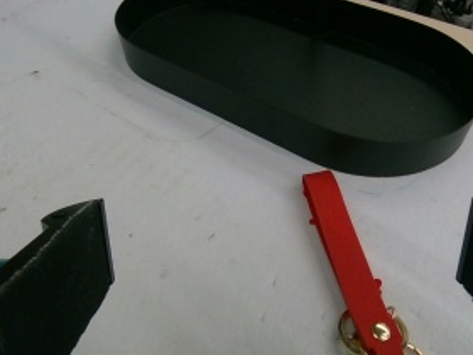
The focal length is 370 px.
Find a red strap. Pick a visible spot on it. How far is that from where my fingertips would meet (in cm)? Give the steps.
Where the fingertips would meet: pixel (273, 218), depth ≈ 11.2 cm
Red strap: pixel (360, 286), depth ≈ 16.9 cm
Forward = object depth - fingertip depth = 16.9 - 11.2 = 5.7 cm
Right of the fingertips ≈ 4.4 cm
Down from the fingertips ≈ 3.5 cm
Straight-line distance = sqrt(forward^2 + right^2 + down^2) = sqrt(5.7^2 + 4.4^2 + 3.5^2) = 8.0 cm
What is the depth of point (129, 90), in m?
0.284
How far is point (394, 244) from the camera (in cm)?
19.6
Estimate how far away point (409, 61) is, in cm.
29.6
